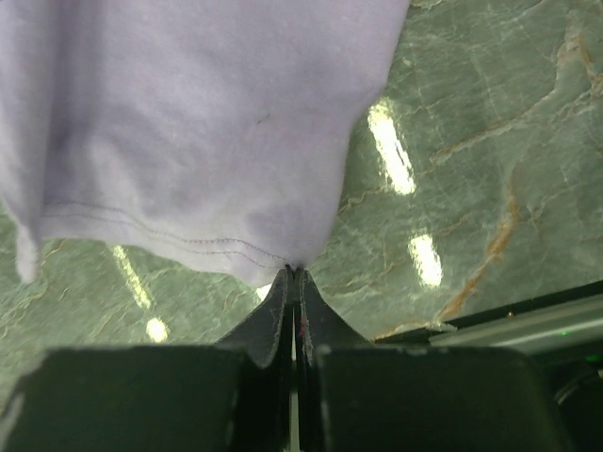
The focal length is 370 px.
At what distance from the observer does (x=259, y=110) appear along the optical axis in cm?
16.9

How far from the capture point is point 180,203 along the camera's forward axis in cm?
18.8

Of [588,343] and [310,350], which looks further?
[588,343]

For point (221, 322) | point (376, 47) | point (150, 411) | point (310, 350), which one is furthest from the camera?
point (221, 322)

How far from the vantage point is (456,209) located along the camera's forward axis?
0.174 metres

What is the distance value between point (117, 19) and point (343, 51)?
9.9cm

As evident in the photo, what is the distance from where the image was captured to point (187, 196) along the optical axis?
0.187 m

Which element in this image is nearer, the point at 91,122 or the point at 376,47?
the point at 376,47

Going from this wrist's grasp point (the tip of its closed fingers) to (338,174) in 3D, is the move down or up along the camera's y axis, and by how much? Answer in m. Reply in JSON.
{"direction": "up", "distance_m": 0.045}

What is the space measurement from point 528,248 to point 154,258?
18.9 cm

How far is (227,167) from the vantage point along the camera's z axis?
181 mm

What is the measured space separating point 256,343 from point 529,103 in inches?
6.09

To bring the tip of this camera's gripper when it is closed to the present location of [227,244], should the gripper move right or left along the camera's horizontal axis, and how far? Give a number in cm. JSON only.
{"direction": "left", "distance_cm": 3.6}

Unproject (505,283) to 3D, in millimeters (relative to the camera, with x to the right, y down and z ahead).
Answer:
(103, 29, 184)

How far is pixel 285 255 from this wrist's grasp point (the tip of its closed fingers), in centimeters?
4.7

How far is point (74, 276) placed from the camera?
0.204 metres

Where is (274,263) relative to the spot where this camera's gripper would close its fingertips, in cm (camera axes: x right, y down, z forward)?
(-1.1, -0.1, 4.7)

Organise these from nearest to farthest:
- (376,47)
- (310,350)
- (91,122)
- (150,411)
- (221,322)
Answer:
(150,411) → (310,350) → (376,47) → (91,122) → (221,322)

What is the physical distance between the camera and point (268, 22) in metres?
0.154

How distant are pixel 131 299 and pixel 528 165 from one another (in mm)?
213

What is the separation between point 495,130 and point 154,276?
0.183 m

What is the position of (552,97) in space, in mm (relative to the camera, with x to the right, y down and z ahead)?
(108, -55, 155)

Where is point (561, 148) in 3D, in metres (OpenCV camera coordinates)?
(0.116, -0.035, 0.161)

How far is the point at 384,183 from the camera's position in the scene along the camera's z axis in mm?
173

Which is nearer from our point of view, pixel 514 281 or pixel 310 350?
pixel 310 350

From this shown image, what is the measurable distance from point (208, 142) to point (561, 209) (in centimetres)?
16.9

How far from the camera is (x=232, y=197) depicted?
0.187 m
